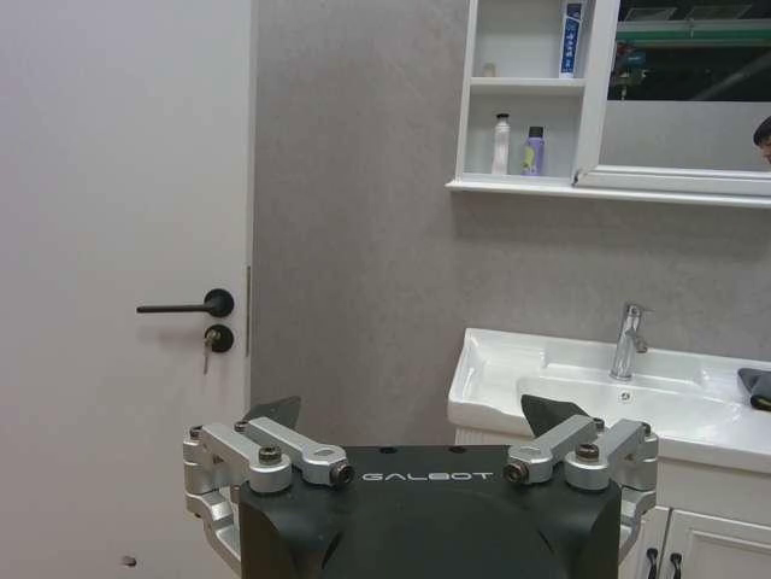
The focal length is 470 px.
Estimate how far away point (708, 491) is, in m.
0.209
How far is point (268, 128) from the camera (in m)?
0.288
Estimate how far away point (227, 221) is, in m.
0.230
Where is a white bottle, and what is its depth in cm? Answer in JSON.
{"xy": [501, 129], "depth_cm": 25.0}
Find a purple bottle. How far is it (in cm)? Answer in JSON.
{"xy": [534, 145], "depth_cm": 25.4}
